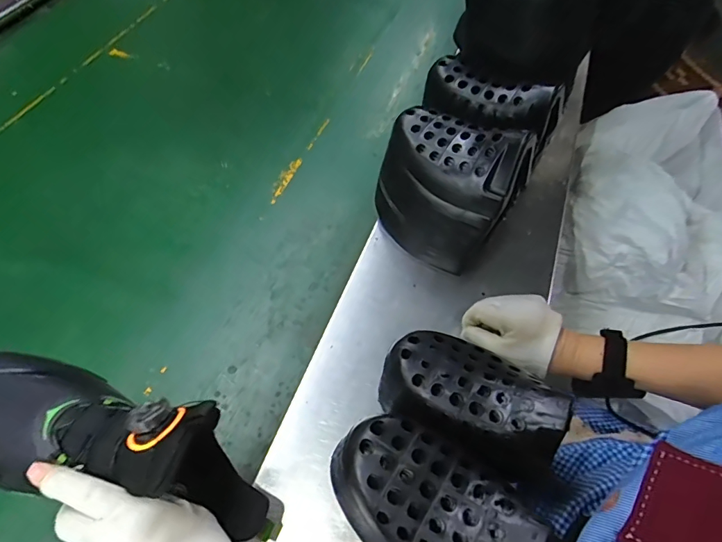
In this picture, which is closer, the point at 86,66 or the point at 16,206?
the point at 16,206

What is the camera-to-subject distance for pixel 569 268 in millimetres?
661

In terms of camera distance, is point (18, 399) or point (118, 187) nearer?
point (18, 399)

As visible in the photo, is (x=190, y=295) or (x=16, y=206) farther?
(x=16, y=206)

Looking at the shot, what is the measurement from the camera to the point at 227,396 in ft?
1.58

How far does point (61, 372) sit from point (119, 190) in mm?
344

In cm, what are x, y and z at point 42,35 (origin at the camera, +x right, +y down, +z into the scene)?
(-60.5, -44.8, 82.8)

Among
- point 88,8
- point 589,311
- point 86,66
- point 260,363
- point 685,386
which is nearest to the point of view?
point 685,386

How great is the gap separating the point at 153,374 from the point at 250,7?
77.4 cm

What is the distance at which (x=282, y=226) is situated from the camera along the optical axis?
2.007 ft

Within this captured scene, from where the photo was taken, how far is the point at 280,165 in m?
0.67

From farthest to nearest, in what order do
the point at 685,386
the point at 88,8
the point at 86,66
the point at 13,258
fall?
the point at 88,8 → the point at 86,66 → the point at 13,258 → the point at 685,386

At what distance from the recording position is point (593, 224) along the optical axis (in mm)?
622

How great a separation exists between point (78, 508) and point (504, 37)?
2.240 feet

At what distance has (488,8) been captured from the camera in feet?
1.74

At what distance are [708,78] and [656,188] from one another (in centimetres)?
84.6

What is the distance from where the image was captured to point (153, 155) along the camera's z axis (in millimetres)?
668

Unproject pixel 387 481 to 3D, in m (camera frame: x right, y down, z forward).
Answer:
(0.018, 0.148, 0.307)

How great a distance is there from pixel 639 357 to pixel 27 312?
2.266ft

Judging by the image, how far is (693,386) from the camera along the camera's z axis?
1.333ft

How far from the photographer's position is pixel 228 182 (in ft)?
2.09

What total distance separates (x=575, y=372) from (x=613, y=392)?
5.8 centimetres

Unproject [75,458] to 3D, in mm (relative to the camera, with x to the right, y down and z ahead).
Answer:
(-198, 130, 302)
